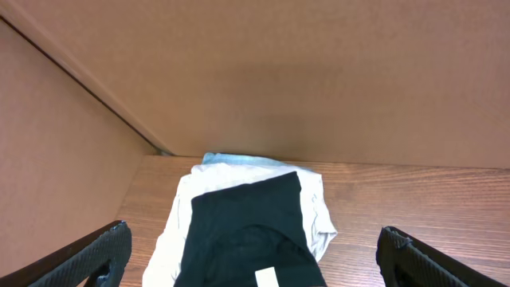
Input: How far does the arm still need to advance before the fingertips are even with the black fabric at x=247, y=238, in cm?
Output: 20.6 centimeters
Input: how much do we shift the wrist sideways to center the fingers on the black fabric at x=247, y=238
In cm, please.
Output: 1.2 centimeters left
